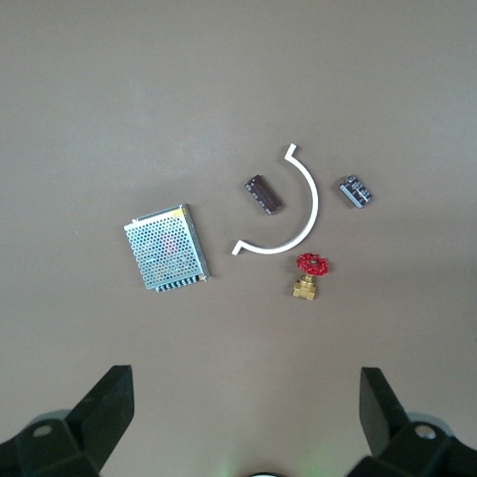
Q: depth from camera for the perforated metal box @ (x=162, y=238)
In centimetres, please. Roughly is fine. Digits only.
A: 61
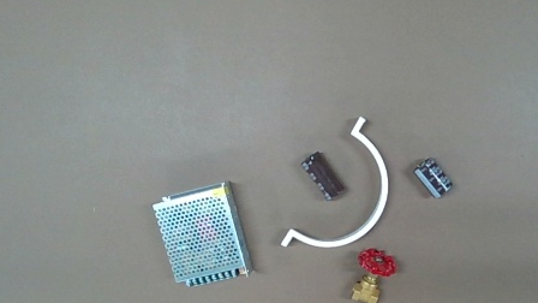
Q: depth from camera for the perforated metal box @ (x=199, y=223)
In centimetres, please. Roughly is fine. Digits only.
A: 62
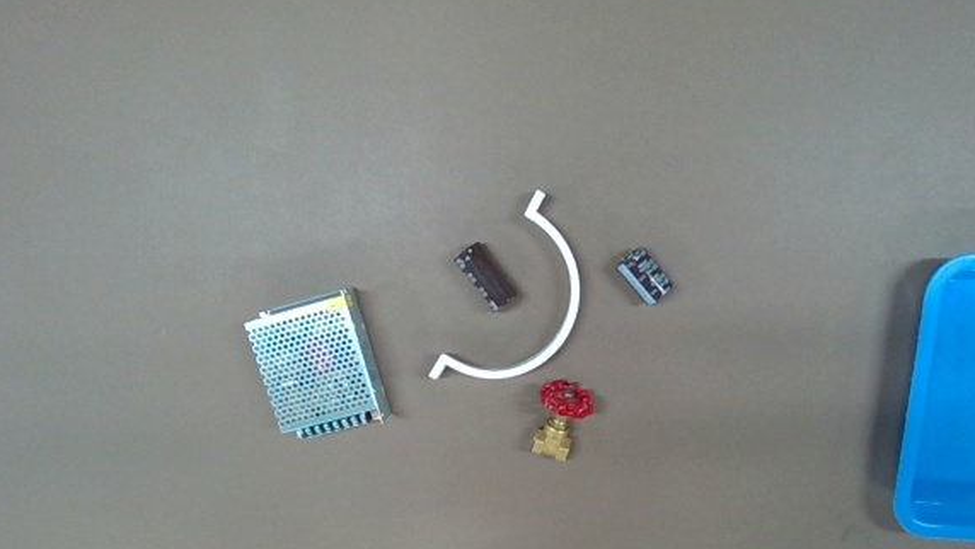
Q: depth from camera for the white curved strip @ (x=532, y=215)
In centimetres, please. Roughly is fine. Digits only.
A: 59
